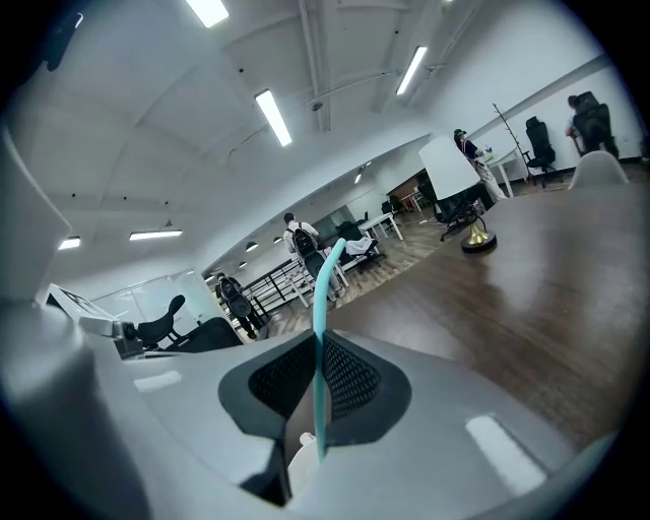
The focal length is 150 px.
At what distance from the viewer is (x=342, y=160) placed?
3.241 meters

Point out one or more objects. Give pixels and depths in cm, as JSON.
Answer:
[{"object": "teal straw", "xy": [319, 330], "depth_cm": 9.8}]

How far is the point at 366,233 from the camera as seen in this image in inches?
134.21

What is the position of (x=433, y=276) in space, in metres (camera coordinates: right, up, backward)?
(0.346, -0.069, -0.427)

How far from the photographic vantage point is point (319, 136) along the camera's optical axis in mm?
3084

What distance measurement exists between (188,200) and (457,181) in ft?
14.428

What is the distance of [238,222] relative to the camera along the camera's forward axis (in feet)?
11.739

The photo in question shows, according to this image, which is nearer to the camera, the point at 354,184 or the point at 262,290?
the point at 262,290

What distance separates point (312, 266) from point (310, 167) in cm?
241.8

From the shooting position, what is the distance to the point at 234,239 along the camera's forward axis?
3669 millimetres

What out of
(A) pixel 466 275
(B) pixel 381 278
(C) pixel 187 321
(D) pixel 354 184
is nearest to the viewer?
(A) pixel 466 275

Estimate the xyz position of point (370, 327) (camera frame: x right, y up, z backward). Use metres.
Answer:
(0.129, -0.204, -0.401)

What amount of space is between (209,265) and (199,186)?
2.261m

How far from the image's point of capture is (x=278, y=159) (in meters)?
3.228

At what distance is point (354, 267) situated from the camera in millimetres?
3532

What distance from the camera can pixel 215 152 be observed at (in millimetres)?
2225

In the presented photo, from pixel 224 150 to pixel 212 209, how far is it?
1744mm

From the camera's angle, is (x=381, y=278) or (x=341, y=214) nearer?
(x=381, y=278)
